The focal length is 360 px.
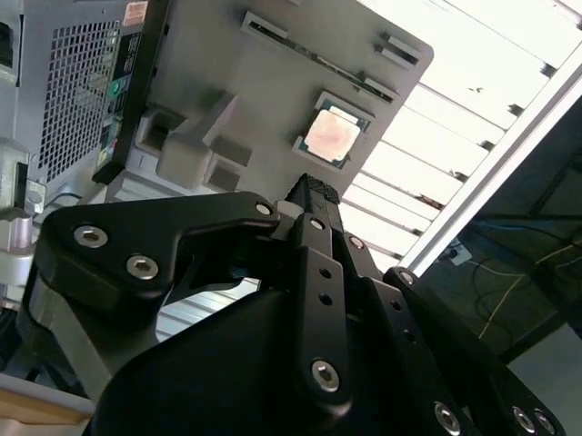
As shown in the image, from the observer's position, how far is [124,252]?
74 millimetres

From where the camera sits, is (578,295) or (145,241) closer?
(145,241)

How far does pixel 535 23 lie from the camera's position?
0.994 ft

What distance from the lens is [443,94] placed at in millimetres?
337

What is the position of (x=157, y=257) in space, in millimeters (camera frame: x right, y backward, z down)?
(-28, -77, 9)

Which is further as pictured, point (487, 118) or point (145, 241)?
point (487, 118)

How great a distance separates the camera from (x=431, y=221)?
412 mm

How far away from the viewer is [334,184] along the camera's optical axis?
1.260ft

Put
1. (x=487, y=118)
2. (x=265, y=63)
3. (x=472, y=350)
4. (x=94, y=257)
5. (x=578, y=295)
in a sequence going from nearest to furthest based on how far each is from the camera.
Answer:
(x=94, y=257), (x=472, y=350), (x=265, y=63), (x=487, y=118), (x=578, y=295)

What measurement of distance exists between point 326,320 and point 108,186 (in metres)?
0.326

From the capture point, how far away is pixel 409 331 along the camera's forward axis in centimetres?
8.8

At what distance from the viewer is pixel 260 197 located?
12.1 centimetres

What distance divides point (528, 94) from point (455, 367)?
0.333 m

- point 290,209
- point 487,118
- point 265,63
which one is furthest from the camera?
point 487,118

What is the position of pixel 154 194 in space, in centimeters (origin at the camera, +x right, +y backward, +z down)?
(-15.4, -40.8, -2.3)

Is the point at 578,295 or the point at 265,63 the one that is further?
the point at 578,295

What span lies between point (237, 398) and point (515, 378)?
0.078 metres

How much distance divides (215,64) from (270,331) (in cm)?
30.1

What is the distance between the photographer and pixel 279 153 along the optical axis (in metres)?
0.367

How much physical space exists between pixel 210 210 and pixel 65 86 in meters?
0.191

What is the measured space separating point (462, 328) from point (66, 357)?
10.4 centimetres

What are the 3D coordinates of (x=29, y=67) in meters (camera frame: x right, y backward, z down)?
(-0.134, -0.183, -0.076)

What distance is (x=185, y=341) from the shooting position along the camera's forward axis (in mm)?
67
